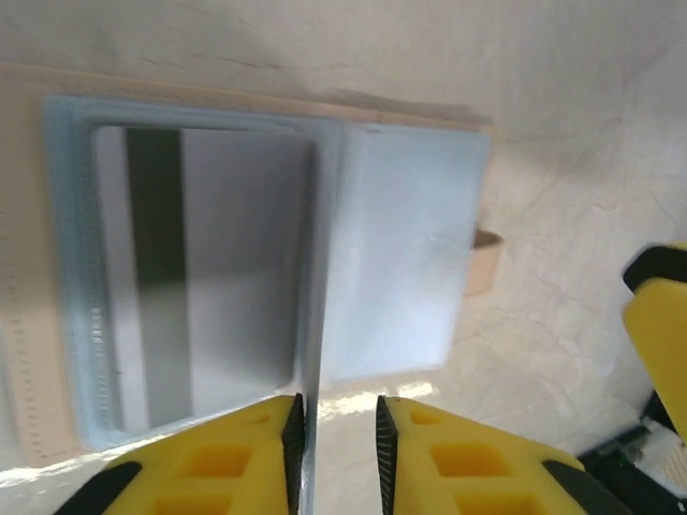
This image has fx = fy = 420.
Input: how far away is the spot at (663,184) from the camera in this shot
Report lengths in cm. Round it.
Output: Approximately 27 centimeters.
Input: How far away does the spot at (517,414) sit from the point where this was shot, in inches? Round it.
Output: Approximately 11 inches.
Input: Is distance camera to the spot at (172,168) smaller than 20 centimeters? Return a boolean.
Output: True
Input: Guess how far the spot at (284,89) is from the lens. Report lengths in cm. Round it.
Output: Approximately 12 centimeters.
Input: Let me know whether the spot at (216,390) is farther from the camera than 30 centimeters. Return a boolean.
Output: False
